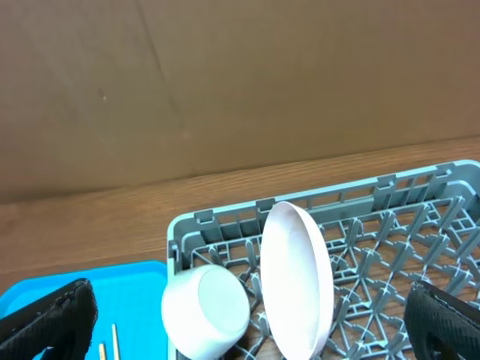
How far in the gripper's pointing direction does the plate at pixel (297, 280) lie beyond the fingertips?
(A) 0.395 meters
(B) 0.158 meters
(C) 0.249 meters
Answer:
(C)
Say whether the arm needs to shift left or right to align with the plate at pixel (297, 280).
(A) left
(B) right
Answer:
(B)
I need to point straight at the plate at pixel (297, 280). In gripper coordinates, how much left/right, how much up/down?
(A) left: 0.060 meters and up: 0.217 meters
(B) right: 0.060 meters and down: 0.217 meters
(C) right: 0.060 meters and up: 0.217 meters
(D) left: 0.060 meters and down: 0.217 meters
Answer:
(B)
